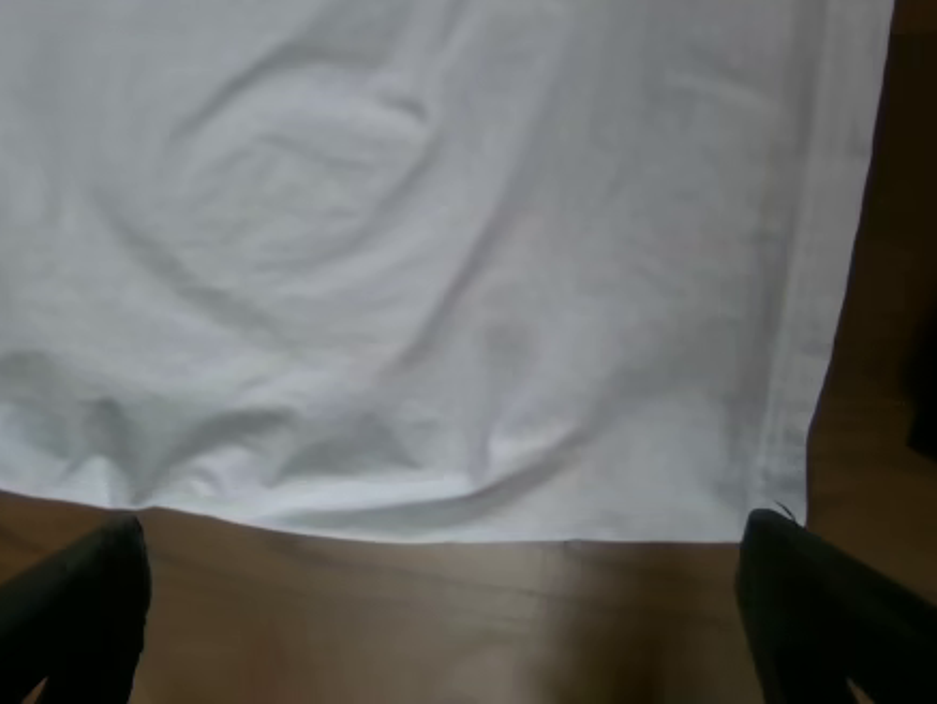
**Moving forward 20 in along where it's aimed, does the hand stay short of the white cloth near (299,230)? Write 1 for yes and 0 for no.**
0

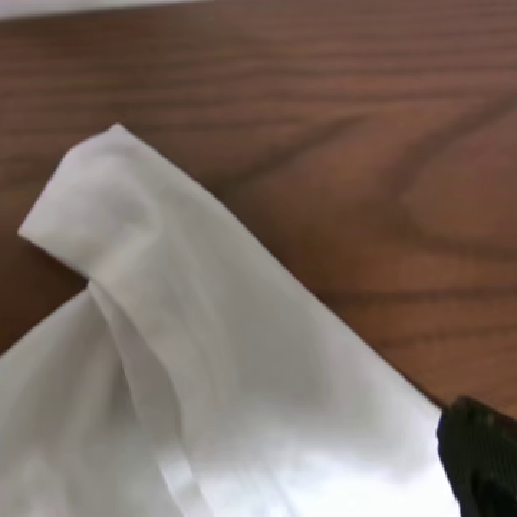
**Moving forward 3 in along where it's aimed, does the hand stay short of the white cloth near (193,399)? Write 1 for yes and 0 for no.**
0

